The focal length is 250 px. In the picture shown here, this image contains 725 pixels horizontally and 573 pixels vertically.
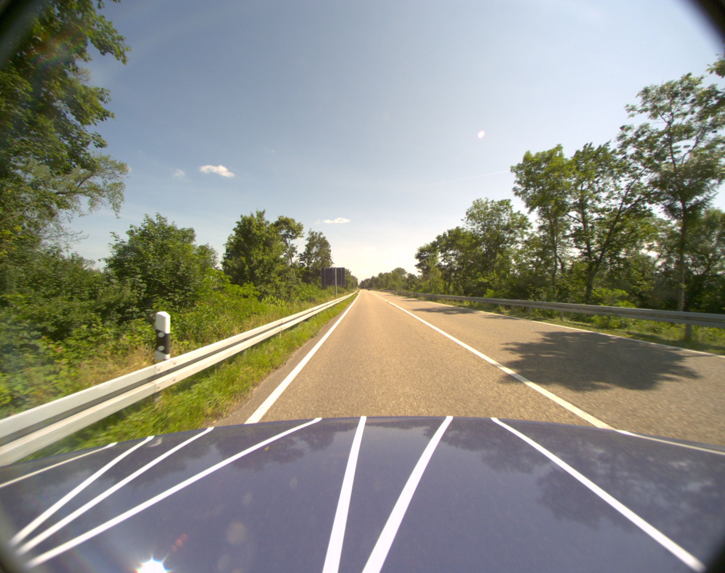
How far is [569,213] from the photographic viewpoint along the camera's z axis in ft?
64.2

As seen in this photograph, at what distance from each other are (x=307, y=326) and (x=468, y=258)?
3386cm

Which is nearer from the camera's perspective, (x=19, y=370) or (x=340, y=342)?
(x=19, y=370)

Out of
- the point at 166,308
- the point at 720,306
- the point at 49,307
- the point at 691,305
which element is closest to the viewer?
the point at 49,307

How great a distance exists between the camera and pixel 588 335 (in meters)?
8.12

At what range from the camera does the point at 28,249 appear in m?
9.38

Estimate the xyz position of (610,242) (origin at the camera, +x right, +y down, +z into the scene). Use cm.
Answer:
(1693, -323, 1749)

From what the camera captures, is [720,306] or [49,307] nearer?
[49,307]

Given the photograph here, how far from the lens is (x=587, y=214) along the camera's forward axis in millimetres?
17810

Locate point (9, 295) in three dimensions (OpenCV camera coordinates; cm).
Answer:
(-947, 16, 681)

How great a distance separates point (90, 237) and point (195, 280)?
24105 millimetres

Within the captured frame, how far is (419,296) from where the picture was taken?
36.1 metres

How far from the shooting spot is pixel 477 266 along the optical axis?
3744 centimetres

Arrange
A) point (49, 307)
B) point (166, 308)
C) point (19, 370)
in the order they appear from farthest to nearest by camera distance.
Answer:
point (166, 308) > point (49, 307) > point (19, 370)

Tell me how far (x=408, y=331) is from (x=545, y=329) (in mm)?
4984

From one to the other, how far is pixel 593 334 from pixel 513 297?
11137 mm

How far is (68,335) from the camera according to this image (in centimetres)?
706

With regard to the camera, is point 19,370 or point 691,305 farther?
point 691,305

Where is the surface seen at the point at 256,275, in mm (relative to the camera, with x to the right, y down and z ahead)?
(-9253, -1209, 21838)

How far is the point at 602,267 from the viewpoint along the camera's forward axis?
18236mm

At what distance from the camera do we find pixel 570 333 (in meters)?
8.53

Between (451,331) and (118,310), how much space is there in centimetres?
1259

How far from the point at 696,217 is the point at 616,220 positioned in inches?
161
